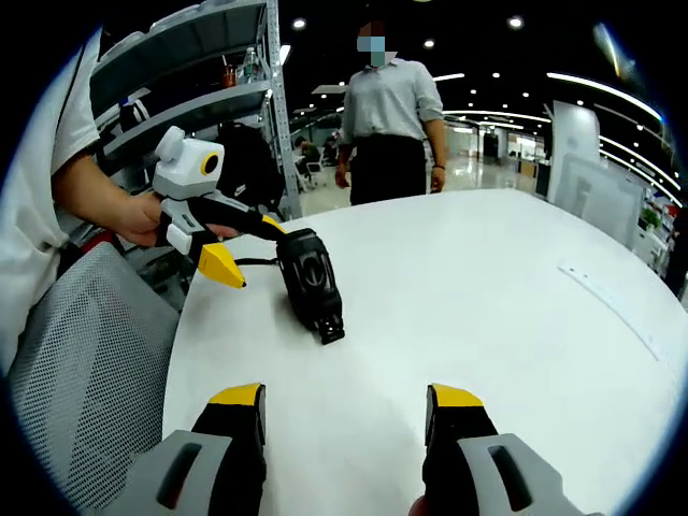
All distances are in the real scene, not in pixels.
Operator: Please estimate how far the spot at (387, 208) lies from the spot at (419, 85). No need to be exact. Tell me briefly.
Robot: It comes to 30 inches.
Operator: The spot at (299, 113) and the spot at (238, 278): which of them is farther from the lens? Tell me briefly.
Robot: I think the spot at (299, 113).
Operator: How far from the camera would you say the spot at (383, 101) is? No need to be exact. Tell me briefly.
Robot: It's about 32 inches away.
